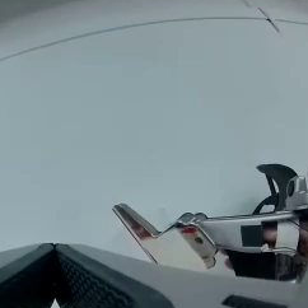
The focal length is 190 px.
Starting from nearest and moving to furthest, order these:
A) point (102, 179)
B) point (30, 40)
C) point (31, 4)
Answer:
1. point (102, 179)
2. point (30, 40)
3. point (31, 4)

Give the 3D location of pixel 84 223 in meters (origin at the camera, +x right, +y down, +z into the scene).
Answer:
(-0.258, 0.285, 0.719)

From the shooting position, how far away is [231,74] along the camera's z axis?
1.103m

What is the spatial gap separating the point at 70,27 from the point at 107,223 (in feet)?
3.934

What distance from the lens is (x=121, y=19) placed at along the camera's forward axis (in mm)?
1117

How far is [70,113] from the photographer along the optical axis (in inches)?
33.48

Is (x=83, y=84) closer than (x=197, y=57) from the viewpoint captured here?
Yes

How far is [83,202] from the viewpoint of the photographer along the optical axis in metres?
0.742

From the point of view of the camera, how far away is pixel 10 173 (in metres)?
0.702

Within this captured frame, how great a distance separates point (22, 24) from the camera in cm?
104.8

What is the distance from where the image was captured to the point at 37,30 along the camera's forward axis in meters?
1.051

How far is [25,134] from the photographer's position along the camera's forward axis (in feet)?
2.538

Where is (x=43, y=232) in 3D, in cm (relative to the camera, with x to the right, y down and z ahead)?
(-42.2, 33.7, 66.8)

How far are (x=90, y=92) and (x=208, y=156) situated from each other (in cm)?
62.4

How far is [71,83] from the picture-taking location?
2.967 ft

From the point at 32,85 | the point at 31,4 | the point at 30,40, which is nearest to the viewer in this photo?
the point at 32,85

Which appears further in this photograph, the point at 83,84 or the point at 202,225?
the point at 83,84

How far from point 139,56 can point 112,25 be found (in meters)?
0.316

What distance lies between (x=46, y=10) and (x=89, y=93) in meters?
0.971

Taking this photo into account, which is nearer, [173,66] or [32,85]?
[32,85]

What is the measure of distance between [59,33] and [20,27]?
412mm

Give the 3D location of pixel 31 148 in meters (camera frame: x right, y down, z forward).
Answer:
(-0.552, -0.025, 0.759)

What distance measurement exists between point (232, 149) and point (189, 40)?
0.681m
